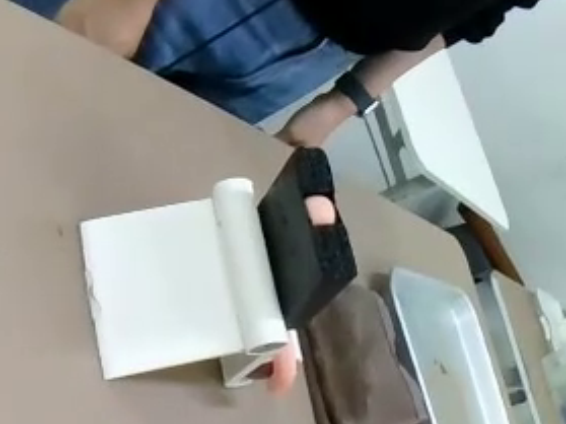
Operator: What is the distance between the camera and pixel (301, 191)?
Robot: Approximately 0.40 metres.
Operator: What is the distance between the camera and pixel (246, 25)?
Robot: Approximately 0.77 metres.
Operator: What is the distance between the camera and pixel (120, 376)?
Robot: Approximately 0.42 metres.
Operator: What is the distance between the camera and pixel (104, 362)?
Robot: Approximately 0.42 metres.
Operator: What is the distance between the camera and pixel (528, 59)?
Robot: Approximately 3.04 metres.
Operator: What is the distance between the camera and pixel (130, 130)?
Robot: Approximately 0.55 metres.
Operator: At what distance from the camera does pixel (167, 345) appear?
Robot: Approximately 0.43 metres.
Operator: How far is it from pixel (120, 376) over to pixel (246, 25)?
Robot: Approximately 0.46 metres.
